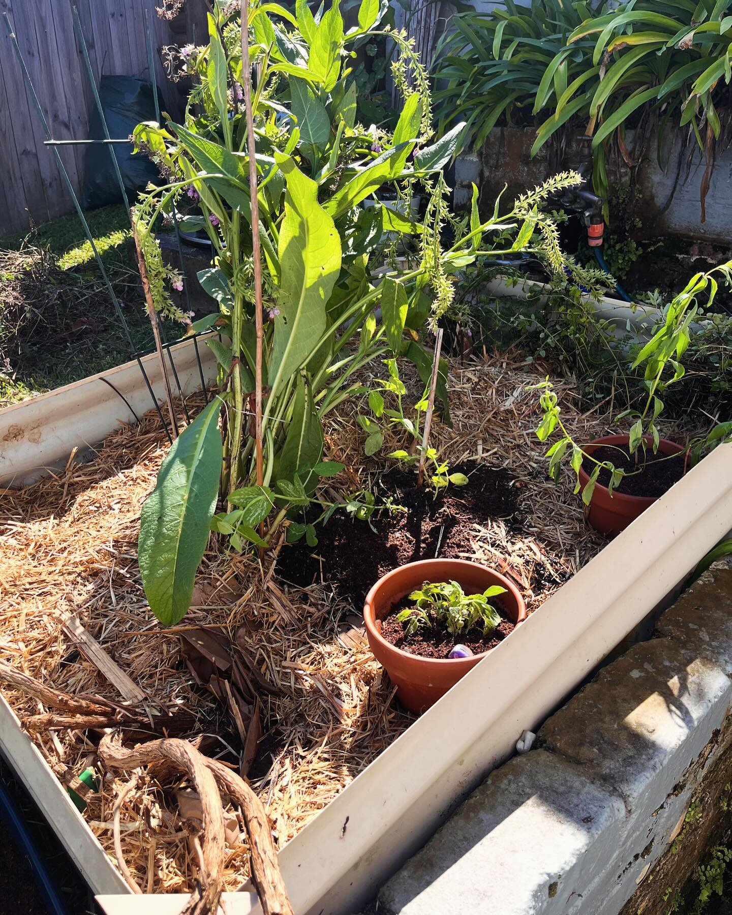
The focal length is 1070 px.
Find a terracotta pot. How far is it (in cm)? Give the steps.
Pixel: (416, 667)
Edges: (396, 691), (466, 561)
Size in the image = √((466 - 396)² + (691 - 561)²) = 148 px
Actual size ≈ 16.6 cm
Distance = focal length × actual size / size in the image = 1070 × 16.6 / 148 = 120.0 cm
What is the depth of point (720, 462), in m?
1.359
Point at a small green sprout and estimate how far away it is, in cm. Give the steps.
Pixel: (451, 608)
Edges: (397, 614), (495, 608)
Size in the image = √((495 - 397)² + (614 - 608)²) = 98 px
Actual size ≈ 11.1 cm
Distance = focal length × actual size / size in the image = 1070 × 11.1 / 98 = 121.2 cm
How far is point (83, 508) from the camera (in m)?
1.484
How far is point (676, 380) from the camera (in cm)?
161.6
